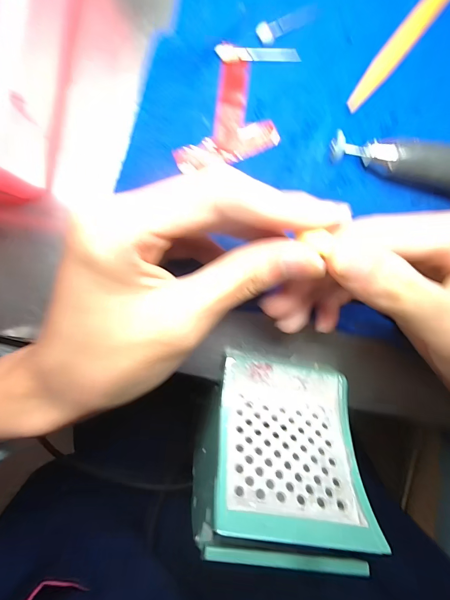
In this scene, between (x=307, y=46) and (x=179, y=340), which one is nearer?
(x=179, y=340)

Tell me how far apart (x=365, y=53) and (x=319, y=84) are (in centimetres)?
3.2

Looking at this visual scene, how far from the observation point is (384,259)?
4.77 inches

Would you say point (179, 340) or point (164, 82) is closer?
point (179, 340)

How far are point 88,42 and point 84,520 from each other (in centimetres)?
34.4

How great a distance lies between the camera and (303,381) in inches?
7.56

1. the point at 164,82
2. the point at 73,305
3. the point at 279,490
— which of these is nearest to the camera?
the point at 73,305

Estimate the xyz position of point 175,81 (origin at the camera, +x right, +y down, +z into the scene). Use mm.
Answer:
(-27, -120, 178)

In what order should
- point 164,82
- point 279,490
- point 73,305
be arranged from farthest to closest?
1. point 164,82
2. point 279,490
3. point 73,305

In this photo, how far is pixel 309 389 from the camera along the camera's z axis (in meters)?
0.192

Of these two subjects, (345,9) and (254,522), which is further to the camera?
(345,9)

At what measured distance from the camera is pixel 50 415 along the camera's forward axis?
135 mm

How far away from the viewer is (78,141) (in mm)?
189

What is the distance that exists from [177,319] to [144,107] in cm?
12.9

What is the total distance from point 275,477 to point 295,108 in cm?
20.1

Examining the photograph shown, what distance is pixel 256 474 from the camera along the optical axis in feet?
0.508

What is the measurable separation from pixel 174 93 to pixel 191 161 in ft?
0.123

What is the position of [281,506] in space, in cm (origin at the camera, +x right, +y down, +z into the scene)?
(2.6, 9.4, 14.6)

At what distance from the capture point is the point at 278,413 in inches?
7.15

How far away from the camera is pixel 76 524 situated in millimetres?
265

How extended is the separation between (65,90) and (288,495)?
23.9 cm

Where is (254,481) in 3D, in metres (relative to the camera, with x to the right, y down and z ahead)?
(0.014, 0.086, 0.153)

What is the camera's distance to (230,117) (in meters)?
0.184
